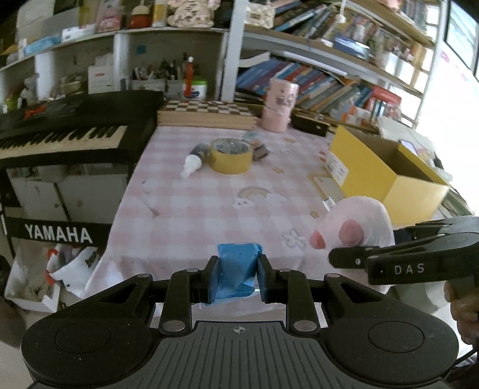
**Before the grasp: does the yellow tape roll at 221,162 fit within a 10 centimeters grip aperture?**
yes

**What is the depth value of the black keyboard at 110,127 in centimetres? Answer in a sentence.**
The z-distance from the camera to the black keyboard at 110,127 is 51.1 centimeters.

